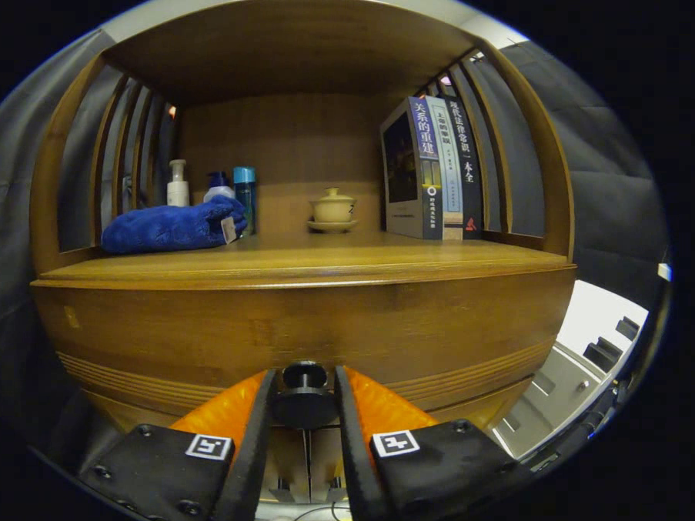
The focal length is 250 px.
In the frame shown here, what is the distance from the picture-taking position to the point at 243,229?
0.414 metres

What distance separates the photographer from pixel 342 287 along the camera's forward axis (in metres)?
0.147

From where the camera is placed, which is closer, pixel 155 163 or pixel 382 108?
pixel 155 163

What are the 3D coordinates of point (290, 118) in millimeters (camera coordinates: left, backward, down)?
(109, -464, -364)

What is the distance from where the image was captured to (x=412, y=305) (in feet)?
0.516

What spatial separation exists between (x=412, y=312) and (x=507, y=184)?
0.267 meters

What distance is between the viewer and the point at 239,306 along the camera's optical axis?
13.5cm

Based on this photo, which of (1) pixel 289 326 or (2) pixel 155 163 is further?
(2) pixel 155 163

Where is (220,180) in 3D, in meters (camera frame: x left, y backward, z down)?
(0.232, -0.410, -0.178)

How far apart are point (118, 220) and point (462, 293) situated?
39.5cm

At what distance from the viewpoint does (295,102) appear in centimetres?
45.9

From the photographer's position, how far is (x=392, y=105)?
49.9cm

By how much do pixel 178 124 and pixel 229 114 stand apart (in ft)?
0.412

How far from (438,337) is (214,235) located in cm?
26.2

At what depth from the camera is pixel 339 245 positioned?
260mm

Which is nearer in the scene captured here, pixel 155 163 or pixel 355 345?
pixel 355 345

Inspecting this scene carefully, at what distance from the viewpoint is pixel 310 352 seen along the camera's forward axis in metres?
0.148
